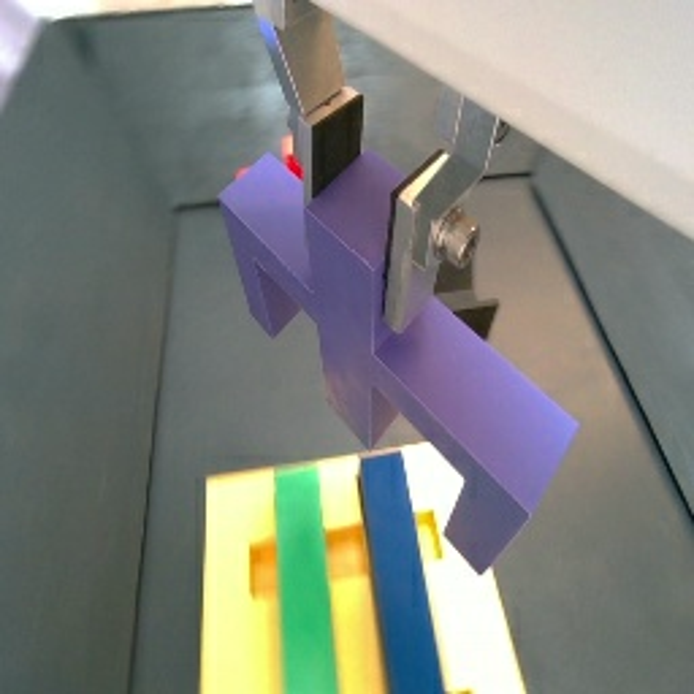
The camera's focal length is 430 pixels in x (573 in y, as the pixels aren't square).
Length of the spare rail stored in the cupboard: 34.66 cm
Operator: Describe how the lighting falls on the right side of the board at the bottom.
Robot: Very bright and washed out
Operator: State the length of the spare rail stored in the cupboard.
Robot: 34.66 cm
Operator: Give me the range from the camera to the green bar seen at column 315, row 584. Reply in plain English.
Robot: The camera is separated from the green bar seen at column 315, row 584 by 30.8 cm.
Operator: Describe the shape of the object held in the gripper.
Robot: It is a blocky, angular piece with a central upright section and two side arms that bend downward at the ends.
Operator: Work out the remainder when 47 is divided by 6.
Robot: 5
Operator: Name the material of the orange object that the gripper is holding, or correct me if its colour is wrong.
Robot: It's purple, not orange; material unclear
